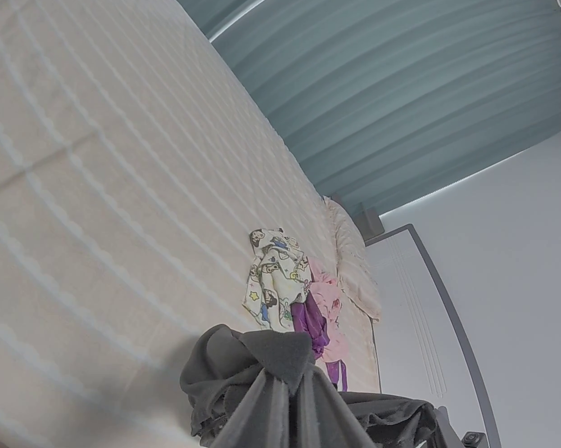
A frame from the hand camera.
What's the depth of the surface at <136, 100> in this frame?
I'd say 0.444 m.
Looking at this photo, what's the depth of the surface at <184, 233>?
I'd estimate 0.416 m.
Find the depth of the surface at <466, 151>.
Approximately 1.448 m.
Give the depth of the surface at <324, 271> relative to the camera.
Roughly 0.943 m from the viewpoint.
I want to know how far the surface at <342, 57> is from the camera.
Looks like 1.279 m.
